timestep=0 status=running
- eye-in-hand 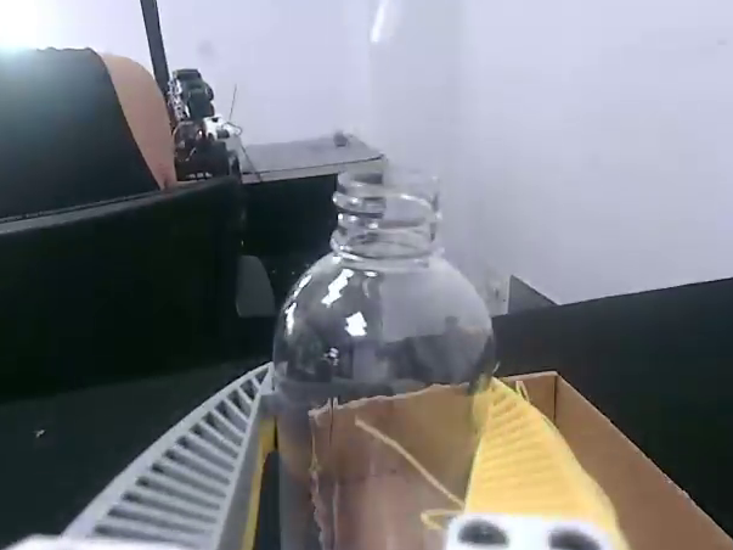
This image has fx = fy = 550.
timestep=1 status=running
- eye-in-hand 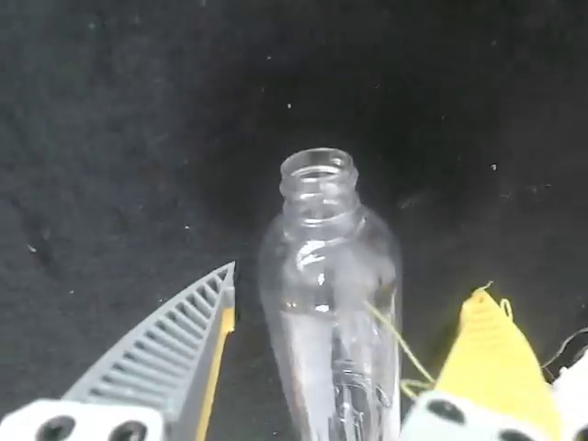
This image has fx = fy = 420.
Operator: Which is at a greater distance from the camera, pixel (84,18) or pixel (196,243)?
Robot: pixel (196,243)
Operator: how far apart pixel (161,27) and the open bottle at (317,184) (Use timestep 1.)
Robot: about 2.1 in
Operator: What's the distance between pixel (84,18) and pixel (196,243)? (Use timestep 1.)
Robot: about 2.7 in
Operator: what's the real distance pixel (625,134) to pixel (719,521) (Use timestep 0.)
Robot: about 33.7 in
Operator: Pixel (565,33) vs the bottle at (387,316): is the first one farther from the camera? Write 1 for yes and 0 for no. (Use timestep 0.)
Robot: 1
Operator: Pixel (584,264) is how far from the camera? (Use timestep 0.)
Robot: about 47.5 in
